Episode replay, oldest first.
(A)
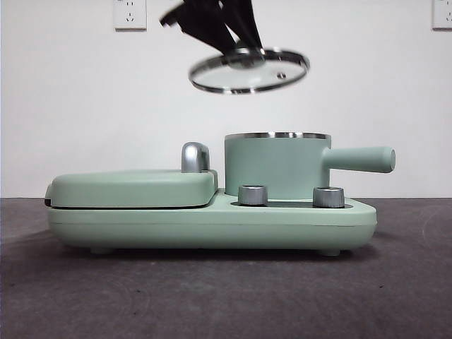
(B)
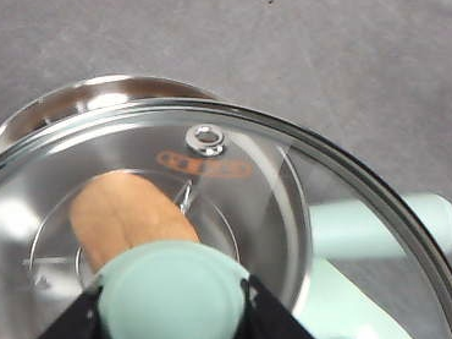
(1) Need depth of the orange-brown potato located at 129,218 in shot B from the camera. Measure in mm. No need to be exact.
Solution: 185 millimetres
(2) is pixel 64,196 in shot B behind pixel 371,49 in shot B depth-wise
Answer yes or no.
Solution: no
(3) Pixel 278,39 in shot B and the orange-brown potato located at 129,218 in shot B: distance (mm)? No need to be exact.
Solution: 350 millimetres
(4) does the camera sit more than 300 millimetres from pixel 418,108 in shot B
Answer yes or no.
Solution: yes
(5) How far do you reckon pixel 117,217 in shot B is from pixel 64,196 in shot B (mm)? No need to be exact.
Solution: 19 millimetres
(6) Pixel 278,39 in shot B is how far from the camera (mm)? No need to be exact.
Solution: 499 millimetres
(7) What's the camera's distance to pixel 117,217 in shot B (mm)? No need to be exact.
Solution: 185 millimetres
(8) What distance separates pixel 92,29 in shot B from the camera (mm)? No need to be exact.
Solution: 473 millimetres
